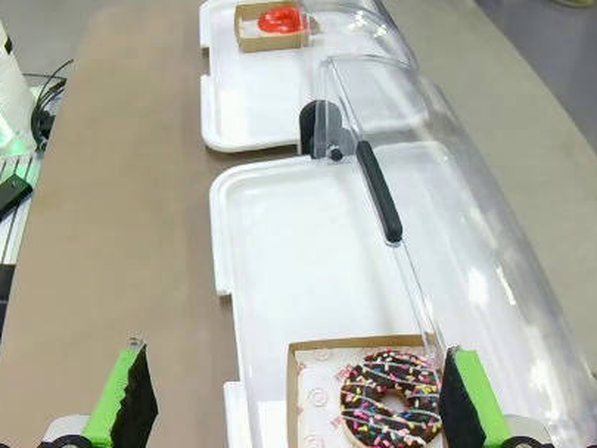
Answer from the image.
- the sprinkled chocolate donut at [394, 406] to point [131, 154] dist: 49 centimeters.
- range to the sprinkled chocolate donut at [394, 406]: 43 centimeters.
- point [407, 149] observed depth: 42 centimeters.
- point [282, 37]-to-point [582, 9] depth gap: 193 centimeters.
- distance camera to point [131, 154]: 71 centimeters.
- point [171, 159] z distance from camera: 70 centimeters.
